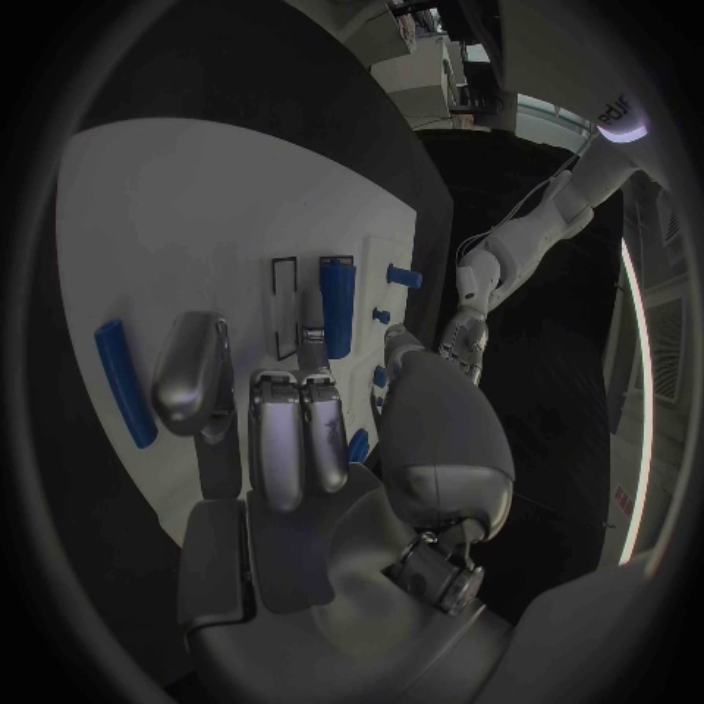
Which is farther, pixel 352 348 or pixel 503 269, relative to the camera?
pixel 503 269

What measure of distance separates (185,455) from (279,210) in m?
0.143

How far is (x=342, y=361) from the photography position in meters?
0.220

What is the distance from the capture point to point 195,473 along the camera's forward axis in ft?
0.334

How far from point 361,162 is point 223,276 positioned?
0.527 feet

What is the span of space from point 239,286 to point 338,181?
11.2cm

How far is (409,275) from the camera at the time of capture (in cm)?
22.4

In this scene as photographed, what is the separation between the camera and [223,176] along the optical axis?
81 mm

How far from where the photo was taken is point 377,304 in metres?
0.243

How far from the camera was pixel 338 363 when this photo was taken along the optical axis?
0.697 feet

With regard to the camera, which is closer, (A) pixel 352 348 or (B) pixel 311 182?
(B) pixel 311 182

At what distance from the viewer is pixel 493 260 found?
0.322 meters

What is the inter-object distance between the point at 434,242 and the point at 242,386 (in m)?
0.472

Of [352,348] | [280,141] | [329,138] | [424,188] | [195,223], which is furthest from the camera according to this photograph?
[424,188]

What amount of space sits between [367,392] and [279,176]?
0.238 metres

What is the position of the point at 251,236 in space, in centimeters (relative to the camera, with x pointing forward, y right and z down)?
(10.5, -5.8, -5.6)

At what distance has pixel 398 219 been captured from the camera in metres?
0.248

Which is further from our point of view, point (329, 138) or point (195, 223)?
point (329, 138)

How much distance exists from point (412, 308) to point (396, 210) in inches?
6.97

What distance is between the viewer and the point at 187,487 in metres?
0.096

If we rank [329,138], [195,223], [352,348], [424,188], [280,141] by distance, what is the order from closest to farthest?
1. [195,223]
2. [280,141]
3. [329,138]
4. [352,348]
5. [424,188]

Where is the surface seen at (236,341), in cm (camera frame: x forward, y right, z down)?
(11.4, -7.0, -0.5)

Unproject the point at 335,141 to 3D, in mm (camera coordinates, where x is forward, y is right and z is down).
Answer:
(133, -10, -144)
